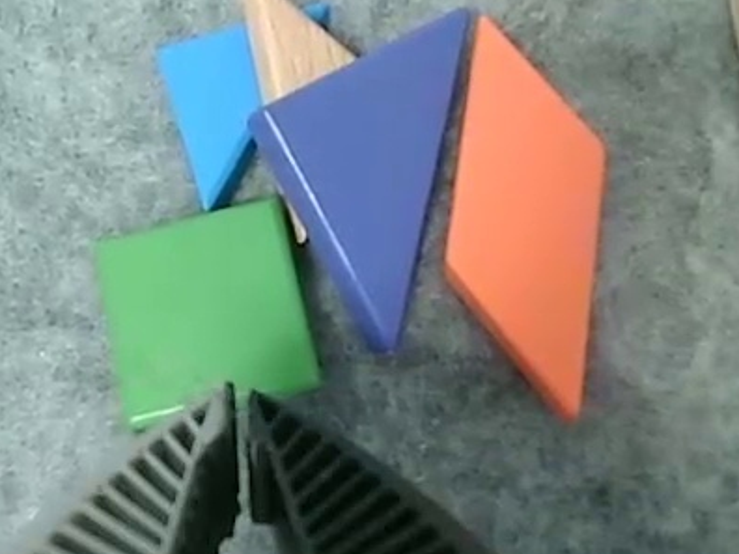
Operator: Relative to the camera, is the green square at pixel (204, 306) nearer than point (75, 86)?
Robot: Yep
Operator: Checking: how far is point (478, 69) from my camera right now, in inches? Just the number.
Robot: 6.0
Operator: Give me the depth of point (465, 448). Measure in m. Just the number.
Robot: 0.147
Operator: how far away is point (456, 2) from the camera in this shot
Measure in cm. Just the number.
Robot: 16.9
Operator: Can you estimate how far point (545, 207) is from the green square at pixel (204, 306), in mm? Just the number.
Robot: 61
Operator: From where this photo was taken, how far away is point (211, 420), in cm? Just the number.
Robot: 11.6
